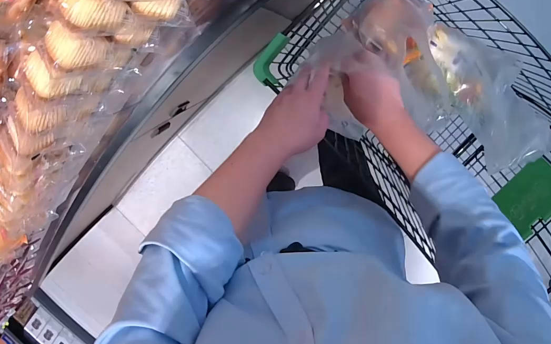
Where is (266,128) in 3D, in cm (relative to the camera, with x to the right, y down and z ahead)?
(-1.1, -5.7, 42.2)

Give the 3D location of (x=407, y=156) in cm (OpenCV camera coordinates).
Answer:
(18.2, -2.7, 42.6)

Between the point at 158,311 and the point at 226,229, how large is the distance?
0.356 feet

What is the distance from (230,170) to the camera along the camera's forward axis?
38.1 centimetres

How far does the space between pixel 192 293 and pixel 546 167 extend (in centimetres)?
82.4

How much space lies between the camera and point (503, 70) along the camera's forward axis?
53.9 centimetres

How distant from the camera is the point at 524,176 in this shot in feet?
2.13

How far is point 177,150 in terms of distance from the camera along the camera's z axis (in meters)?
1.46

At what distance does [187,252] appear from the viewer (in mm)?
282

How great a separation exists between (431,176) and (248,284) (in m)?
0.27

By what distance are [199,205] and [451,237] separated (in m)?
0.29

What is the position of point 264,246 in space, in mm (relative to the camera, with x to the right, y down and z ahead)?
(-14, 89, 383)

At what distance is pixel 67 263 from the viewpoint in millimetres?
1819

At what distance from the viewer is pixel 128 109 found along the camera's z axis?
2.050 feet

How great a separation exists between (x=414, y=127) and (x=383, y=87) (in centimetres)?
7.9

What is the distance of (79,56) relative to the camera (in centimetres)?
27.7

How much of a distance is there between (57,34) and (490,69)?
740mm

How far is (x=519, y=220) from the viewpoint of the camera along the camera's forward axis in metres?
0.61
